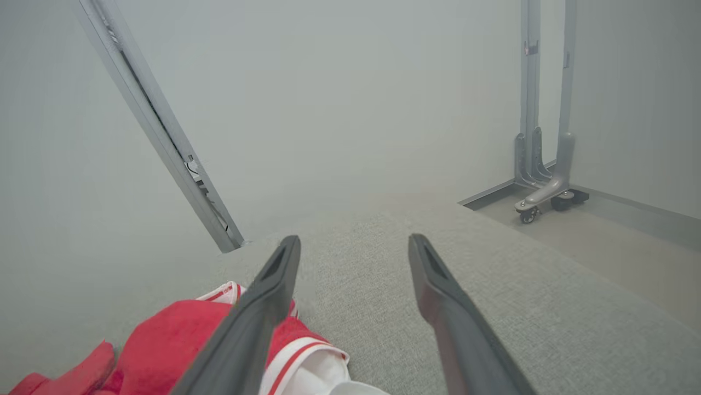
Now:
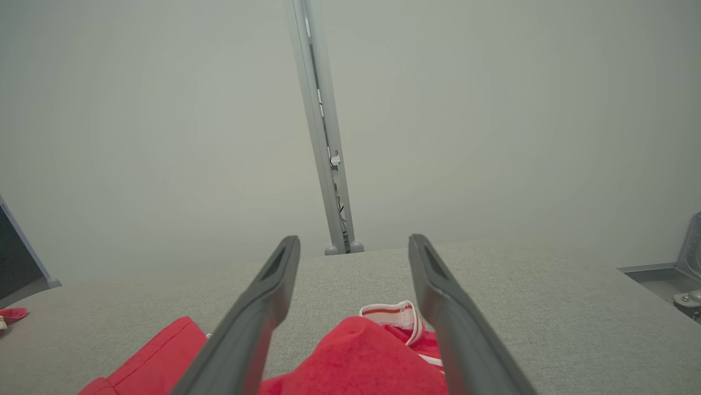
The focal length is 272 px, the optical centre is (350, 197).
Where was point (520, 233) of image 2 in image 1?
[388, 187]
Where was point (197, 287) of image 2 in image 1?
[47, 346]
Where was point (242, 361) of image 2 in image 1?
on the gripper
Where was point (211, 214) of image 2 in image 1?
[63, 265]
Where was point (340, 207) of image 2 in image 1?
[216, 212]
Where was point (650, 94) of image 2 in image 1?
[451, 47]
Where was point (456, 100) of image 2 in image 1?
[294, 81]
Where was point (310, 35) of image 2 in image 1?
[116, 40]
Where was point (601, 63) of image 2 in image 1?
[407, 28]
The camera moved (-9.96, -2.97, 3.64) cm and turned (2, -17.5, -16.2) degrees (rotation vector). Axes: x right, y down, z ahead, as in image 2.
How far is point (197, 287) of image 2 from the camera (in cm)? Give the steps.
In image 1: (47, 346)
Lens distortion: too large to triangulate
Estimated depth ~ 42.0 cm
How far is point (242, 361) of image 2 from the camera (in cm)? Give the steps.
In image 1: it moves with the camera, so can't triangulate
Estimated depth ~ 6.1 cm
